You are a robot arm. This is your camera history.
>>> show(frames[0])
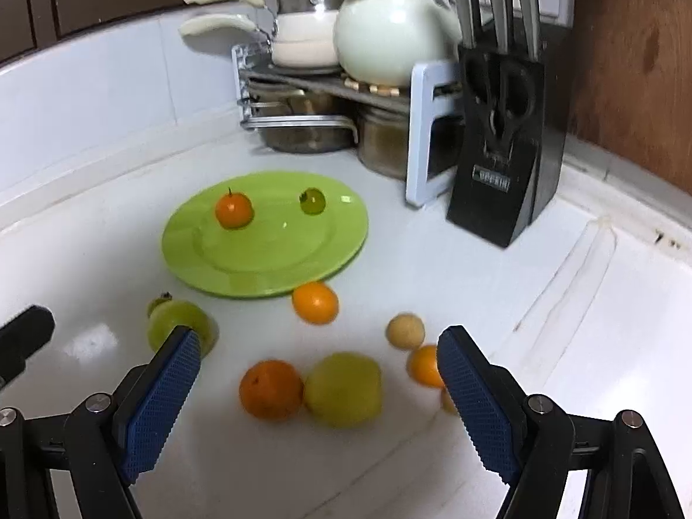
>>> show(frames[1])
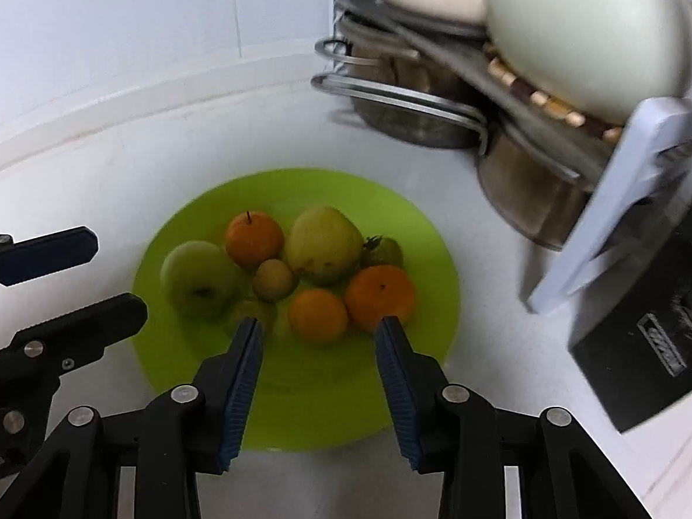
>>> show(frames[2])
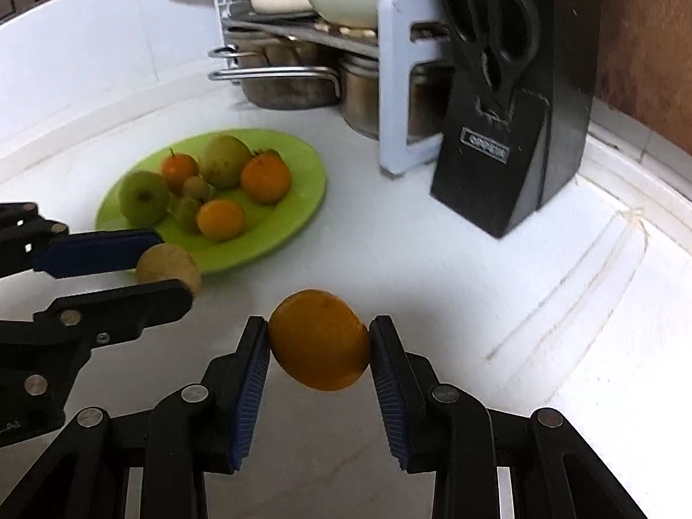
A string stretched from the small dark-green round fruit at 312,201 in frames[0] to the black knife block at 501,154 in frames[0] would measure 20.7 centimetres.
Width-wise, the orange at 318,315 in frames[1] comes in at 3.3 centimetres.
